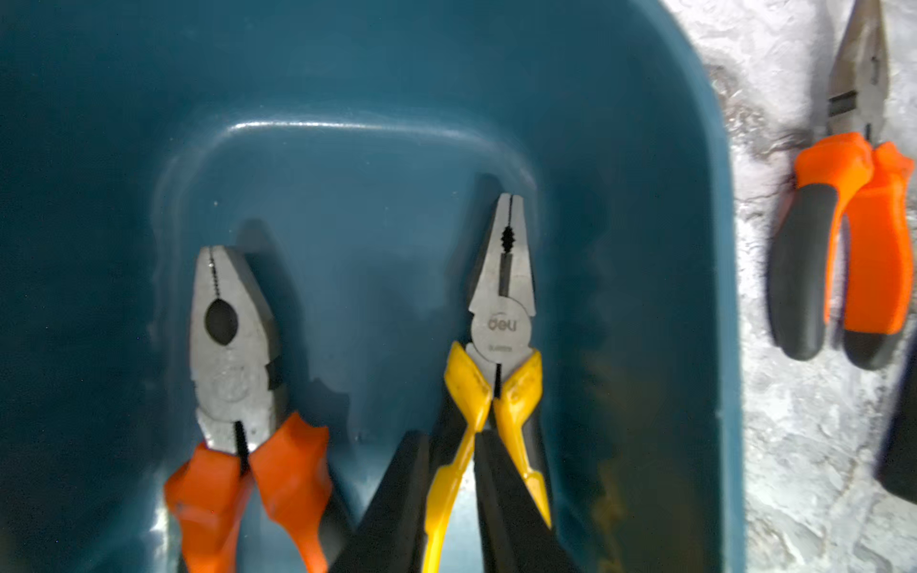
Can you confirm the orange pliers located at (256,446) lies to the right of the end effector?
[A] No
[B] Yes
[A]
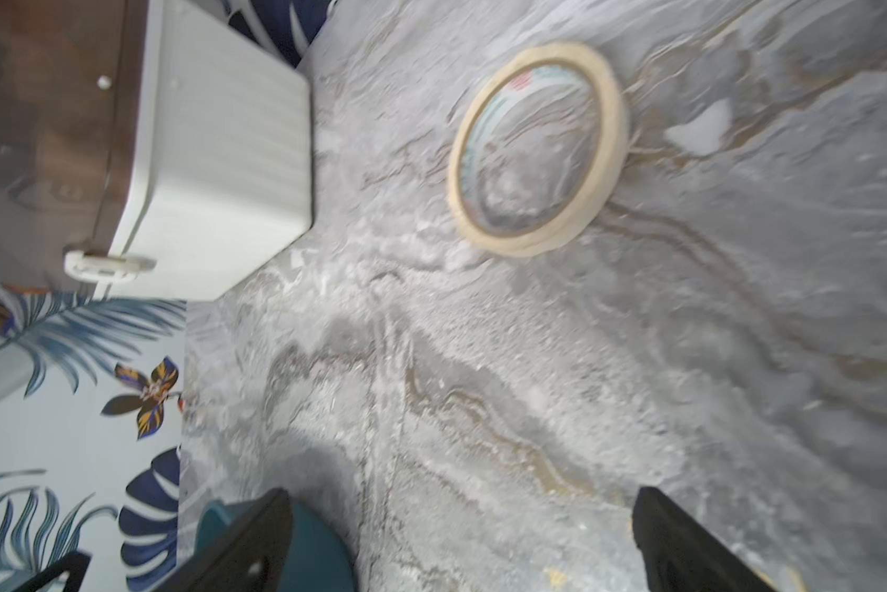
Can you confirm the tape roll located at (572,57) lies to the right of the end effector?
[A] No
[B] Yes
[B]
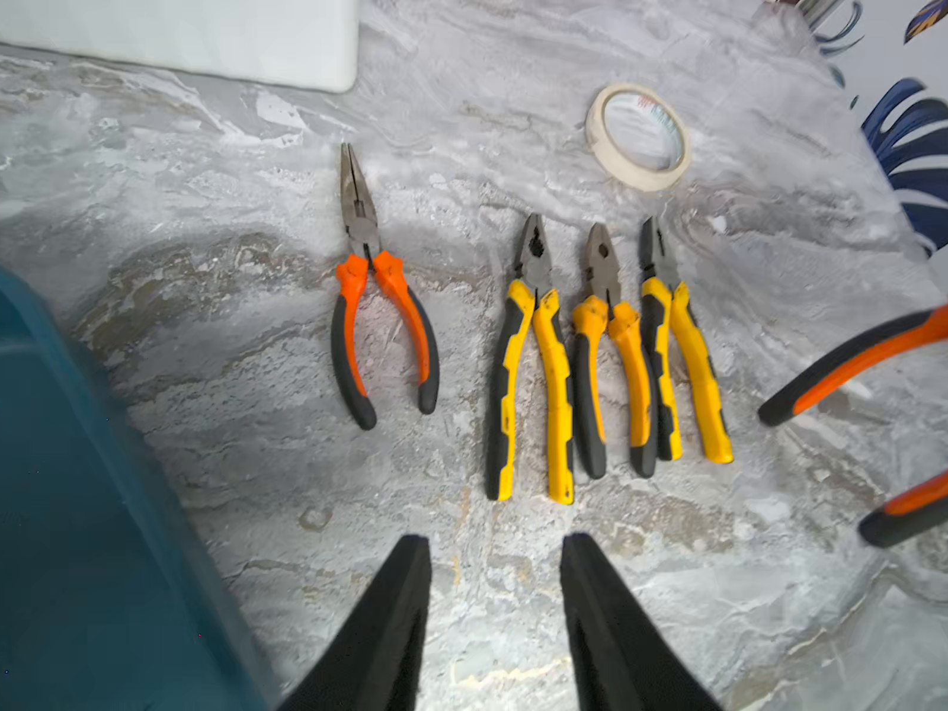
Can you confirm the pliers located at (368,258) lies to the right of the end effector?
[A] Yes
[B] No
[B]
